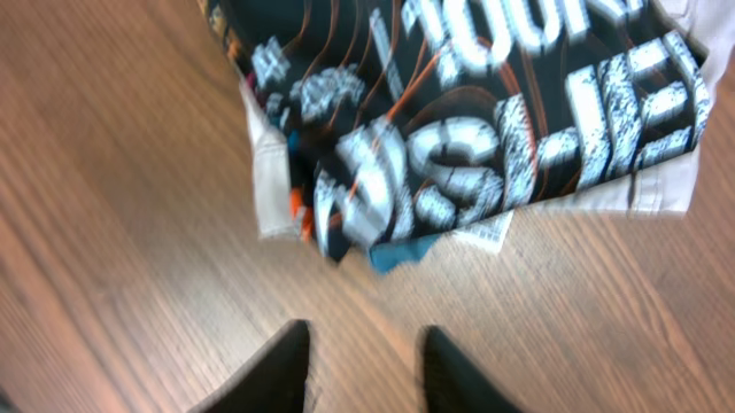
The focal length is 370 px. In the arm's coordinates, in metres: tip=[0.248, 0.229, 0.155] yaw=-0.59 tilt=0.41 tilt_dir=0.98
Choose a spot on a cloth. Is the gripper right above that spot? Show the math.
Cloth: at (448, 142)
Going straight down, the gripper lands at: (366, 244)
Gap right in the image ≈ 0.031 m
Gap up in the image ≈ 0.057 m
Image right, in the arm's axes = (cos(yaw), sin(yaw)) = (cos(-0.59), sin(-0.59)) = (0.831, -0.556)
Image up, in the arm's axes = (-sin(yaw), cos(yaw)) = (0.556, 0.831)
Move = gap right × image right + gap up × image up = 0.031 × (0.831, -0.556) + 0.057 × (0.556, 0.831) = (0.057, 0.030) m
New position = tip + move = (0.248, 0.229) + (0.057, 0.030) = (0.305, 0.259) m
Distance to move = √(0.057² + 0.030²) = 0.064 m
Lined up (within 0.02 m)? 0.064 ≥ 0.02, so no
